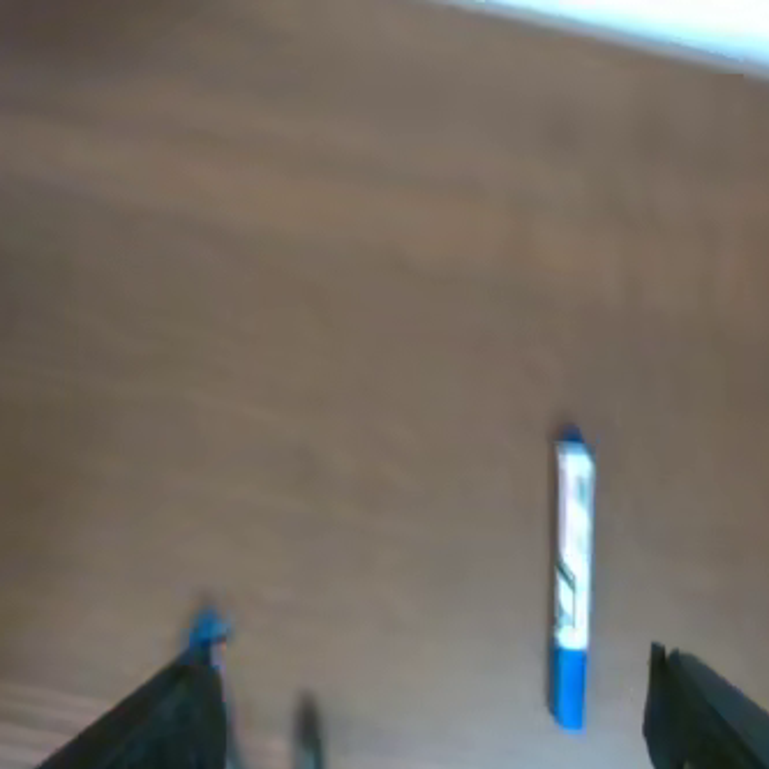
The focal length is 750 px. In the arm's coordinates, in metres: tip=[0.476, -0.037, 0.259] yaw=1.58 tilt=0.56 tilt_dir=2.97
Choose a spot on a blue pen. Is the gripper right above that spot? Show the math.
Blue pen: pixel (573, 453)
Spot straight below the gripper: (381, 552)
Gap right in the image ≈ 0.092 m
Gap up in the image ≈ 0.048 m
Image right, in the arm's axes = (cos(yaw), sin(yaw)) = (cos(1.58), sin(1.58)) = (-0.009, 1.000)
Image up, in the arm's axes = (-sin(yaw), cos(yaw)) = (-1.000, -0.009)
Move = gap right × image right + gap up × image up = 0.092 × (-0.009, 1.000) + 0.048 × (-1.000, -0.009) = (-0.049, 0.092) m
Goal = tip + move = (0.476, -0.037) + (-0.049, 0.092) = (0.427, 0.055) m
Length of the move = √((-0.049)² + 0.092²) = 0.104 m
Lined up (within 0.02 m)? 0.104 ≥ 0.02, so no
